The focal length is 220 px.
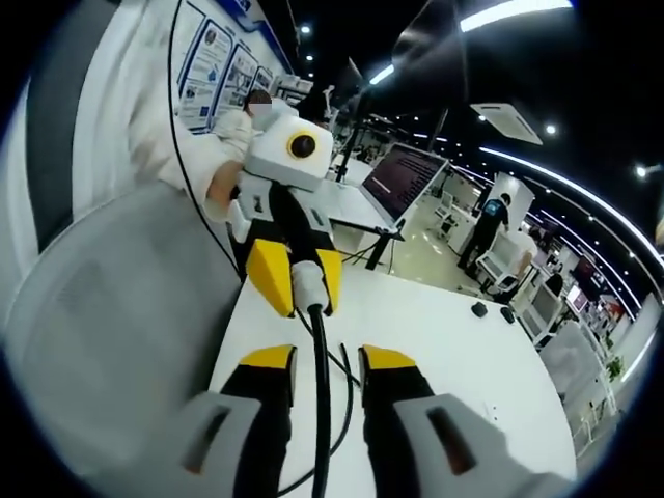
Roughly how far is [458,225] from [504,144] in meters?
2.275

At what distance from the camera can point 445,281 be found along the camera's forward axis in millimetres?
2676

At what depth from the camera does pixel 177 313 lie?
0.240m

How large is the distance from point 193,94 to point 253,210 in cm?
225.5

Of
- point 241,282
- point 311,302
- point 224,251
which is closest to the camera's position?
point 311,302

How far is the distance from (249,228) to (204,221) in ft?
0.627

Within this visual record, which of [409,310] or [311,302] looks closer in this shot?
[311,302]

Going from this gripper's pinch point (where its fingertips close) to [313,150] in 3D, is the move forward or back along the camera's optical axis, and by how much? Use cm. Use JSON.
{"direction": "forward", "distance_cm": 5.5}

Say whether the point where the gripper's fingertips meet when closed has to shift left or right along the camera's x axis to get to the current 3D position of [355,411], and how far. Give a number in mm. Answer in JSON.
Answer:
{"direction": "right", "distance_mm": 35}

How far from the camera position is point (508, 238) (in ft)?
5.854

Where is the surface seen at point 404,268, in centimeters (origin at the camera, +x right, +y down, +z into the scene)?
(91.0, 21.9, 261.4)

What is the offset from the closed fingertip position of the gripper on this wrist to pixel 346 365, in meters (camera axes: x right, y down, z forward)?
(0.023, 0.144, 0.226)

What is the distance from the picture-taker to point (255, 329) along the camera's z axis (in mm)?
352

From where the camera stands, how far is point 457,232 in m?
3.897

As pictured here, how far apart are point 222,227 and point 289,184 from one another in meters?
0.223

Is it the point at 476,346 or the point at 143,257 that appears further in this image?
the point at 476,346

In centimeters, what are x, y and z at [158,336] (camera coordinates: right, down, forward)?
(-21.7, 10.8, 19.5)

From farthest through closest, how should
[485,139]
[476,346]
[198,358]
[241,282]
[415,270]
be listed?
[485,139], [415,270], [476,346], [241,282], [198,358]

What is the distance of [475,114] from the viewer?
2.938m

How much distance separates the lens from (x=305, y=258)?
15.4cm

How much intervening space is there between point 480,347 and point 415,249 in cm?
292.8

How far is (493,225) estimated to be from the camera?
268.0 centimetres

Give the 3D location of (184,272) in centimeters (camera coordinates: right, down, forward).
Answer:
(-20.9, 3.1, 26.0)

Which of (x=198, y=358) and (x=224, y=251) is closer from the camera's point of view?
(x=198, y=358)

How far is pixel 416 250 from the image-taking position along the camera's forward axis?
326.6 centimetres

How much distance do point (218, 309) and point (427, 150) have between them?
0.707 m

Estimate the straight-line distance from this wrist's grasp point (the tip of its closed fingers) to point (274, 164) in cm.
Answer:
15.4
